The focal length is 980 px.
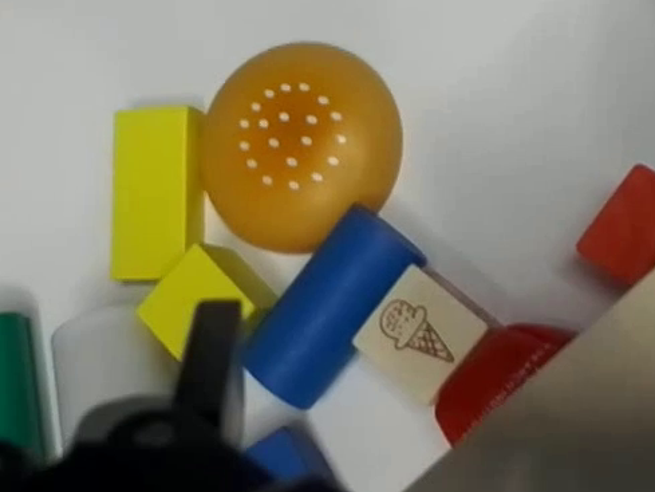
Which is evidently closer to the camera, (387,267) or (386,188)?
(387,267)

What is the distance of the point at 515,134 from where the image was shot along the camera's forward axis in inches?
11.96

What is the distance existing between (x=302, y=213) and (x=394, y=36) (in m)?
0.068

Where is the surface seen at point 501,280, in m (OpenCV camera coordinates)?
(0.053, 0.011, 0.301)

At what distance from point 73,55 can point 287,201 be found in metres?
0.114

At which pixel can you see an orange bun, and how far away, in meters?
[303,141], 0.303 meters

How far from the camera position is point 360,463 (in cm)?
30.9

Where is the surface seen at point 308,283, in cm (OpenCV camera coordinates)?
(-0.6, 1.1, 29.1)

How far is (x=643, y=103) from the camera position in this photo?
29.2 centimetres

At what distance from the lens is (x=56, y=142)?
359 millimetres

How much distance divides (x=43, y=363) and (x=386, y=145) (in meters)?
0.149

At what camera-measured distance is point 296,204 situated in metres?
0.302

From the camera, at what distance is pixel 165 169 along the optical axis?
1.076 feet

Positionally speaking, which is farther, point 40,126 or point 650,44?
point 40,126

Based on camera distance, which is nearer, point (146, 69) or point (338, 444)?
point (338, 444)

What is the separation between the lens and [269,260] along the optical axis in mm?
322

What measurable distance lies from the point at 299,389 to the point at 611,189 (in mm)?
110

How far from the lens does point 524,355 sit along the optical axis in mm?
266
